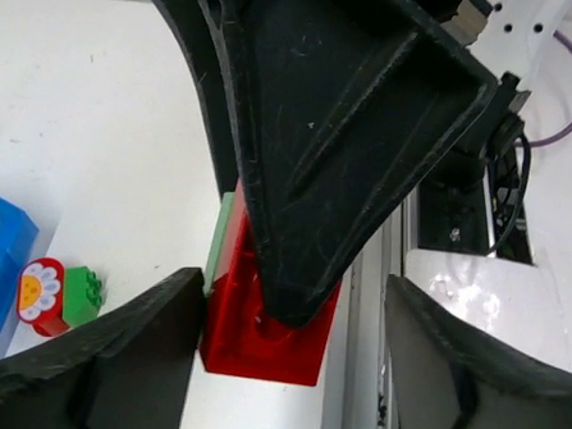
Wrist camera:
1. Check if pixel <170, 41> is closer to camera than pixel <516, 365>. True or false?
False
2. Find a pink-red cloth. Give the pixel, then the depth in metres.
I can't answer that: there isn't a pink-red cloth in the photo.
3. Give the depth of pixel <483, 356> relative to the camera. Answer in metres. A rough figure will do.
I'd estimate 0.08 m.
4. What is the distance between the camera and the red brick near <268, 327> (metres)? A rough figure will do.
Roughly 0.13 m from the viewpoint.
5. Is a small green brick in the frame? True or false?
True
